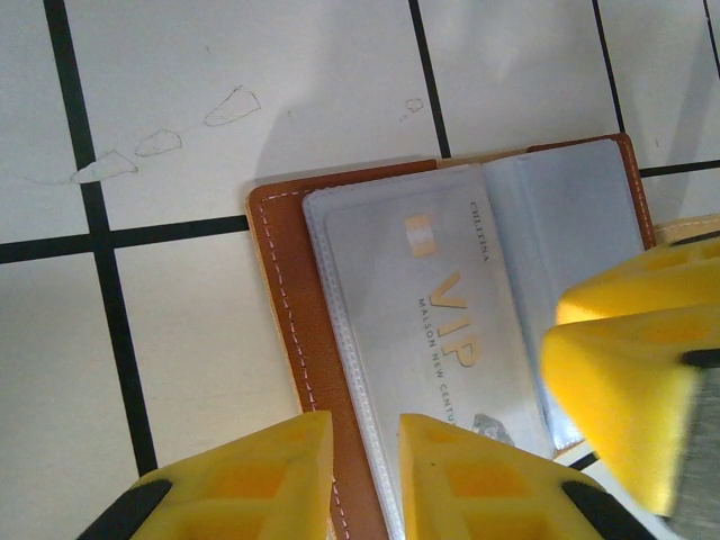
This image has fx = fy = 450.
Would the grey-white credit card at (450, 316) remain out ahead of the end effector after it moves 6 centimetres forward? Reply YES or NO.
NO

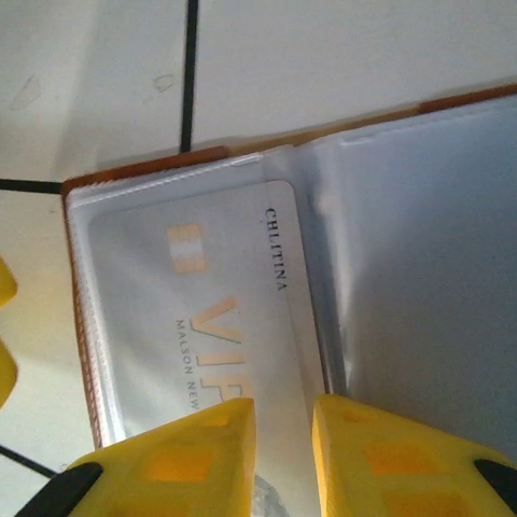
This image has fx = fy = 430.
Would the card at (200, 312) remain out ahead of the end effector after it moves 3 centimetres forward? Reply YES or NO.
NO

